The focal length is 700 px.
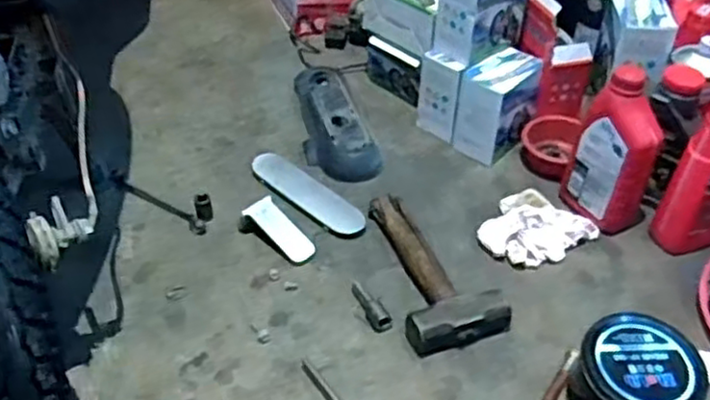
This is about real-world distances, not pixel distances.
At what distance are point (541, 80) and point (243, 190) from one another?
0.515 m

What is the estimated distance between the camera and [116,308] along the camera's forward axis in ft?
2.991

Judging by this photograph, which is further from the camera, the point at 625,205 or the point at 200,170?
the point at 200,170

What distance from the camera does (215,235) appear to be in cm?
102.1

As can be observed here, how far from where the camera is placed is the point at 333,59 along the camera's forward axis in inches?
56.38

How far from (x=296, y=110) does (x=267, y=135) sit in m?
0.084

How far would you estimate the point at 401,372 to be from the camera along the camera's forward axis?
84.2cm

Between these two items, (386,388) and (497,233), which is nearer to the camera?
(386,388)

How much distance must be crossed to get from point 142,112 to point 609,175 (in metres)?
0.788

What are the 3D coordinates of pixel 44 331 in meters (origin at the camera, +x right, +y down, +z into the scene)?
(-0.240, 0.102, 0.544)

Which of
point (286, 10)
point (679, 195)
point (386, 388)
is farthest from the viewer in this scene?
point (286, 10)

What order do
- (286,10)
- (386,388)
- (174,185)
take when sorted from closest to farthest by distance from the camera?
(386,388) < (174,185) < (286,10)

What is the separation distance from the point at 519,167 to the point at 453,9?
0.913 feet

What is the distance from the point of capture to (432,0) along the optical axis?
1.166 metres

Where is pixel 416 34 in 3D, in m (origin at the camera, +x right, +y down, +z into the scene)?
(0.103, -0.279, 1.181)

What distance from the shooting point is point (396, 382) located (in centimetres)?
83.2

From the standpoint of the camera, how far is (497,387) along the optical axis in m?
0.827

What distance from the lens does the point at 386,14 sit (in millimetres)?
1226

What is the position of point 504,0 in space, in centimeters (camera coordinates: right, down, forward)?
(23.2, -31.0, 109.0)

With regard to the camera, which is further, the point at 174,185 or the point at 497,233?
the point at 174,185

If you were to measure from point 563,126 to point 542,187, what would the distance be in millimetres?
103

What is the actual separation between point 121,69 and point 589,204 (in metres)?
0.876

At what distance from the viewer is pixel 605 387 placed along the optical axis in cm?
71.8
